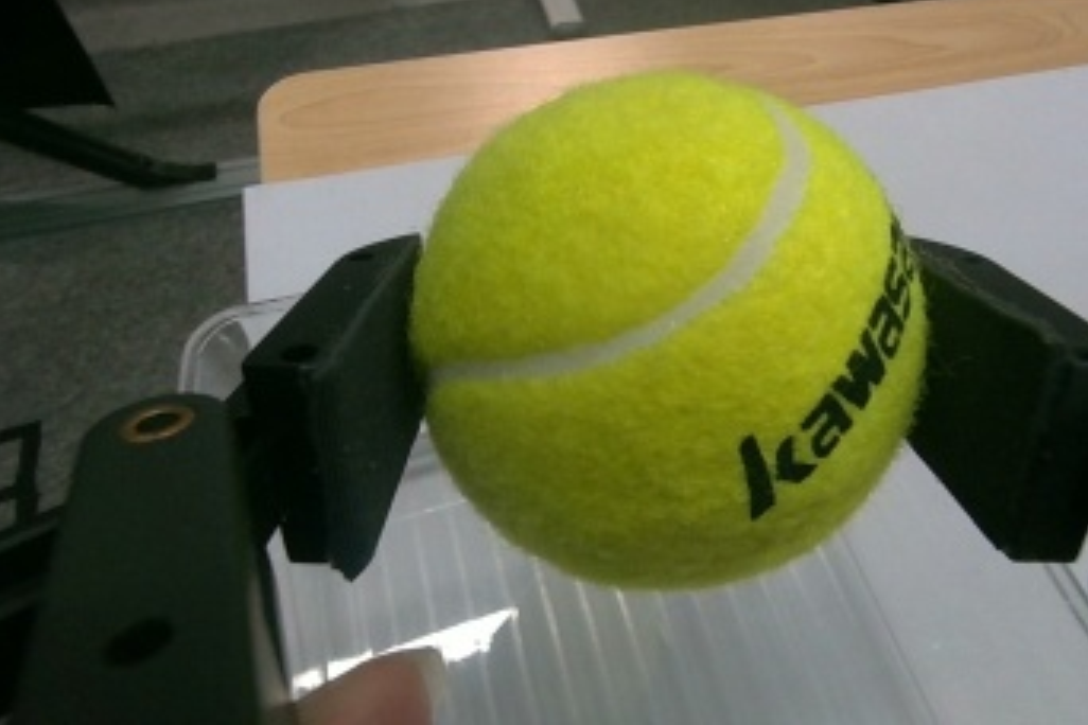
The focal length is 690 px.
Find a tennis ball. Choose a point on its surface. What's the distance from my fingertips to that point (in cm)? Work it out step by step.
Where the fingertips would meet: pixel (641, 313), depth ~ 10.8 cm
Tennis ball: pixel (669, 319), depth ~ 6.0 cm
Forward = object depth - fingertip depth = 6.0 - 10.8 = -4.8 cm
Right of the fingertips ~ 0.0 cm
Down from the fingertips ~ 0.3 cm
Distance = sqrt(forward**2 + right**2 + down**2) = sqrt((-4.8)**2 + 0.0**2 + 0.3**2) = 4.8 cm
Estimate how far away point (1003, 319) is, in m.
0.079
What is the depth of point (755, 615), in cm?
19.0
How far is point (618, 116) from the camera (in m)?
0.069
